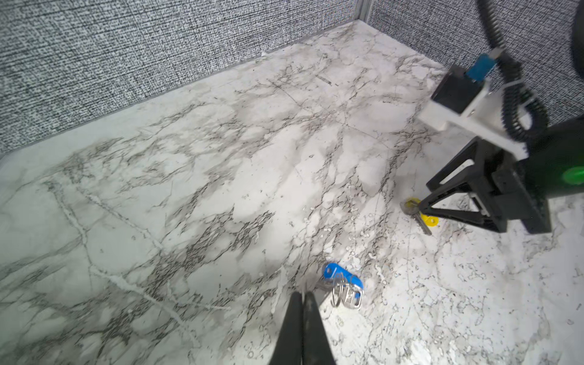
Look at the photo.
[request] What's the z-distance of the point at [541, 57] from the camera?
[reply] The point at [541, 57] sits about 430 millimetres away.
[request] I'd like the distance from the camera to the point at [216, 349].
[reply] The point at [216, 349] sits about 205 millimetres away.
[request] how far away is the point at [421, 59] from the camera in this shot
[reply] Depth: 519 millimetres.
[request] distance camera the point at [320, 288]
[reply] Roughly 238 millimetres from the viewpoint.
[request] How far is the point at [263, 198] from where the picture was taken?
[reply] Looks like 292 millimetres.
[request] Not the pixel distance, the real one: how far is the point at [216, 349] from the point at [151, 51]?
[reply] I get 460 millimetres.
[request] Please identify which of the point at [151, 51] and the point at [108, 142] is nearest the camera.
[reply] The point at [108, 142] is closest.
